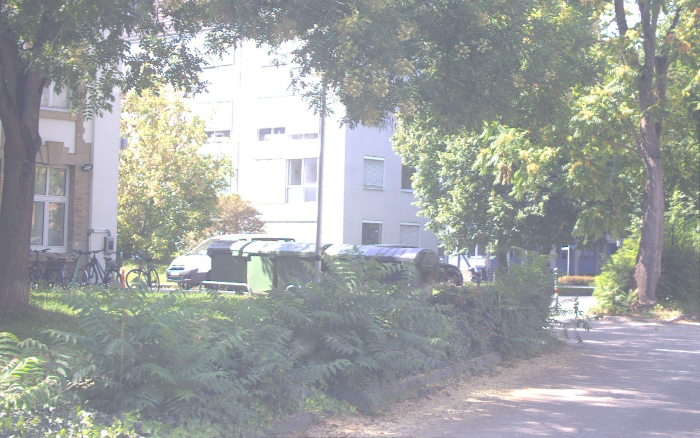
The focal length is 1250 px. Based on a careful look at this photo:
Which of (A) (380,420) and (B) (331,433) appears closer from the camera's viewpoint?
(B) (331,433)

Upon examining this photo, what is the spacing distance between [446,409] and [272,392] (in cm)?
301

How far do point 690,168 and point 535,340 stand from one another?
15388 millimetres

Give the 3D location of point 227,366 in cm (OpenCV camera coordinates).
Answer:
(-86, 108, 892)

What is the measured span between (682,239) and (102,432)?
2545 centimetres

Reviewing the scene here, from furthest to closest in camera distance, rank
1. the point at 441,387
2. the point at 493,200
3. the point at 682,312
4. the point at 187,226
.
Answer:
1. the point at 187,226
2. the point at 493,200
3. the point at 682,312
4. the point at 441,387

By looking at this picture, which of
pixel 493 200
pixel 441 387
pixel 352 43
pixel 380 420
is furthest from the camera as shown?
pixel 493 200

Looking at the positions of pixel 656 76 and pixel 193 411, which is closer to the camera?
pixel 193 411

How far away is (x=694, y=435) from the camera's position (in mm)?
10597

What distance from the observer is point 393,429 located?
997 cm

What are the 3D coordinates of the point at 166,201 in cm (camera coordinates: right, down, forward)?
(-700, -49, 4832)

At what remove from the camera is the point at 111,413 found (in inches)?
312

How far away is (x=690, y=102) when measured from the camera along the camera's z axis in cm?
3088

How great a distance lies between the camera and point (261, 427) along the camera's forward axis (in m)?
8.63

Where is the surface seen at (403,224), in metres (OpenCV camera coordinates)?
(2.76, 0.47, 61.46)

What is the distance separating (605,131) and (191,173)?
24435 mm

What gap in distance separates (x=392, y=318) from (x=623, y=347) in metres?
10.3

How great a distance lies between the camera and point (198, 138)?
5006cm

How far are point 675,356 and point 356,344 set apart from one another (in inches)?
398

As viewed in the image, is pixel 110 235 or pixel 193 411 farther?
pixel 110 235

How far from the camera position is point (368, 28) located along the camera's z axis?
36.4ft

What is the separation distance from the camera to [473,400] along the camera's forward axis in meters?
12.1

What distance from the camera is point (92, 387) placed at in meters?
8.18
